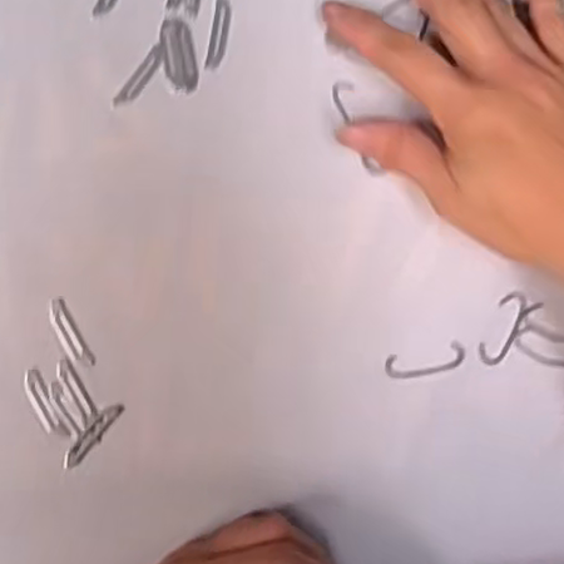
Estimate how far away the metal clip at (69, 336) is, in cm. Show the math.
Edges: (54, 298), (90, 366)
Actual size ≈ 3.5 cm
Size in the image = sqrt((90 - 54)^2 + (366 - 298)^2) = 77 px
Focal length ≈ 810 px
Distance from the camera = focal length * actual size / size in the image = 810 * 3.5 / 77 = 36.8 cm
